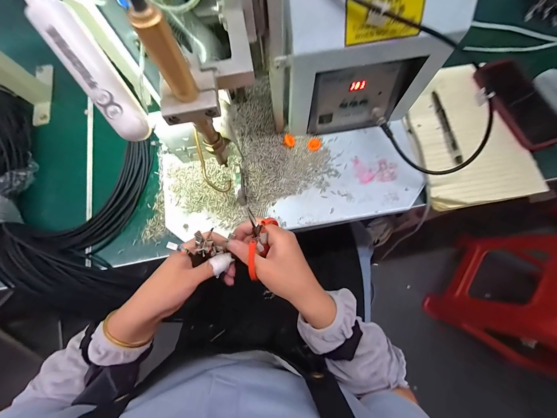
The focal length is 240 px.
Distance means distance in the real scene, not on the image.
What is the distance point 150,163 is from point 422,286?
1.157m

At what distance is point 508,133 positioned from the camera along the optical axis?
1.254 ft

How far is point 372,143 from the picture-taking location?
15.15 inches

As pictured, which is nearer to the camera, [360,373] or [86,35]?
[86,35]

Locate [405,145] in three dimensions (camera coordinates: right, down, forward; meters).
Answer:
(0.207, -0.104, 0.391)

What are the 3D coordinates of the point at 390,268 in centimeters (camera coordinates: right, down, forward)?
(58.5, 31.0, 126.1)

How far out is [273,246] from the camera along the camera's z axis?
27.2 centimetres

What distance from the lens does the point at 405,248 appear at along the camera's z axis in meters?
1.232

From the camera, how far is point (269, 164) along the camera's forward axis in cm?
37.2

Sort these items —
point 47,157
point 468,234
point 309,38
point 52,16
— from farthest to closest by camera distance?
point 468,234, point 47,157, point 309,38, point 52,16

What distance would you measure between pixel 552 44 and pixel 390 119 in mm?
311

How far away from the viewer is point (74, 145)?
18.40 inches

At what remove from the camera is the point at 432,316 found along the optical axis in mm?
1007

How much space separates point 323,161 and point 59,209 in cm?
50.1

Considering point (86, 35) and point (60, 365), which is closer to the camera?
point (86, 35)

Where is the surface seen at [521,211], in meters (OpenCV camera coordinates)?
(1.078, 0.012, 1.068)

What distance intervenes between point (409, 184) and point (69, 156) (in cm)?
61.0

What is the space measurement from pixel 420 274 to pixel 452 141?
898 mm

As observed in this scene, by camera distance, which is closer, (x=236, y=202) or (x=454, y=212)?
(x=236, y=202)

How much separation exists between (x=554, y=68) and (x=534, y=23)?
4.60 inches

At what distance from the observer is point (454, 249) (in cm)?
98.4

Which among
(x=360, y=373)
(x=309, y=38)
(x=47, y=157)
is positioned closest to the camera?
(x=309, y=38)

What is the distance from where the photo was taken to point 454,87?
403 millimetres
